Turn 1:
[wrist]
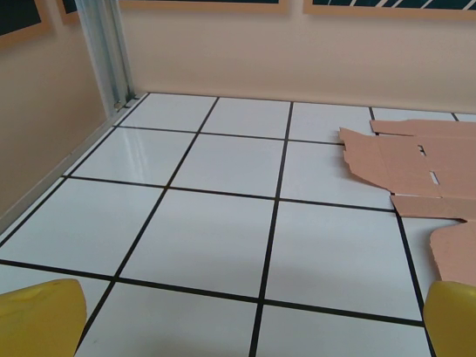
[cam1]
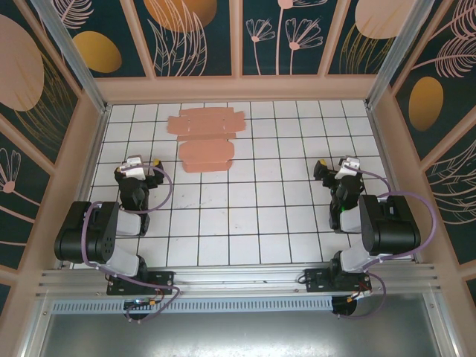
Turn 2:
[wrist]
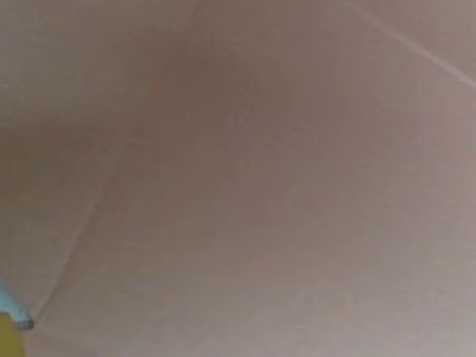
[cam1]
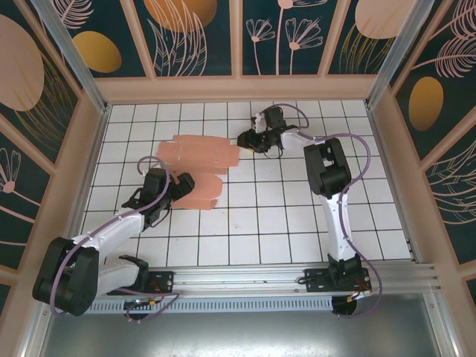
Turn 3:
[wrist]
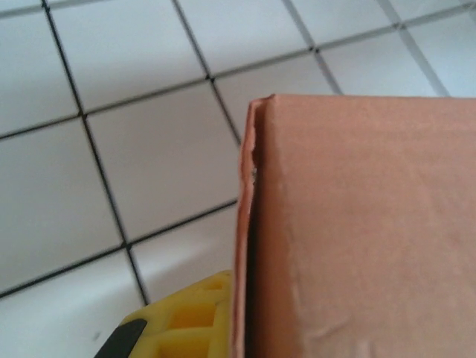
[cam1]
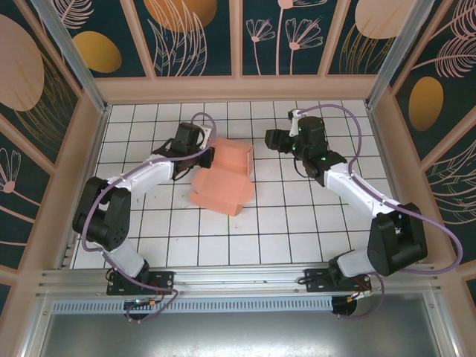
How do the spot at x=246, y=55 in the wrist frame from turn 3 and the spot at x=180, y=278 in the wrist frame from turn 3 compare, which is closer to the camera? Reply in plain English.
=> The spot at x=180, y=278 in the wrist frame from turn 3, by the look of it.
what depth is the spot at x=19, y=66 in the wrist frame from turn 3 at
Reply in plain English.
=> Somewhere near 0.214m.
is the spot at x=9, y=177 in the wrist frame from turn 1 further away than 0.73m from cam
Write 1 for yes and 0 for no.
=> 0
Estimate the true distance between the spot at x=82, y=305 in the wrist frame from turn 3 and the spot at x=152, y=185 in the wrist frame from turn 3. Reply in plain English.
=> Straight line: 0.086m.
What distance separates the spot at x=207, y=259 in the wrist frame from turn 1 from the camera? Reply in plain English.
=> 0.246m.
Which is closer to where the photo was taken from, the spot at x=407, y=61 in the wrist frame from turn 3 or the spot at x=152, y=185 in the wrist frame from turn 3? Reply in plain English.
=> The closer one is the spot at x=152, y=185 in the wrist frame from turn 3.
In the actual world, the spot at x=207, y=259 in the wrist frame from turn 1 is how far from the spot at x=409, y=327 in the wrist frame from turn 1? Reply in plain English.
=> About 0.135m, straight-line.
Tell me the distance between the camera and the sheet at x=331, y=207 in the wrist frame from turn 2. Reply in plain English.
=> It's roughly 0.169m from the lens.
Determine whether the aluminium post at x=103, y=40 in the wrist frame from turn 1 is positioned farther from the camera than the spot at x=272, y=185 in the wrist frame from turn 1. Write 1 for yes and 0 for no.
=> 1
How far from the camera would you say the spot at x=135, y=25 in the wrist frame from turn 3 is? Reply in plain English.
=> It's 0.240m away.
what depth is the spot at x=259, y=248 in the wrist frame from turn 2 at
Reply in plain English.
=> Depth: 0.161m.
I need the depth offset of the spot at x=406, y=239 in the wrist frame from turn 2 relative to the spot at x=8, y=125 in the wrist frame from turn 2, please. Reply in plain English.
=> About 0.032m.
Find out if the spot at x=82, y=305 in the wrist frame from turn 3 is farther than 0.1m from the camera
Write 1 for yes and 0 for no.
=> 1
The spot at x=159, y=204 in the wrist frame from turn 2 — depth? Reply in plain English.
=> I'd say 0.154m.
